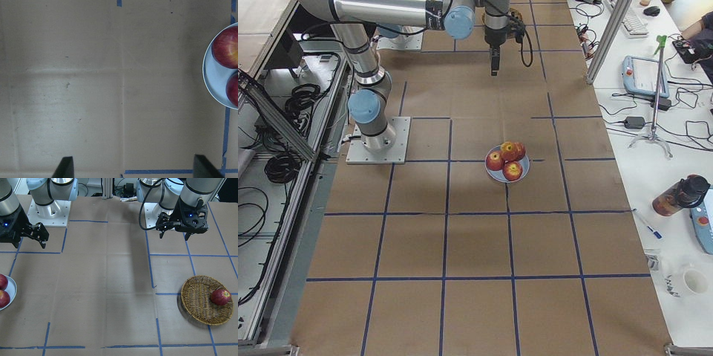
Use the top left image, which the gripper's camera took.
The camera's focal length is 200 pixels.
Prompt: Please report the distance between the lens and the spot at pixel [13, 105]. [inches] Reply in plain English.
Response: I'd estimate 17.3 inches.

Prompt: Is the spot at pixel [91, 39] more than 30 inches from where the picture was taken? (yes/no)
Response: no

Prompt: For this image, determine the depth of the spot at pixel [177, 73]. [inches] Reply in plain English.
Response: Depth: 16.8 inches.

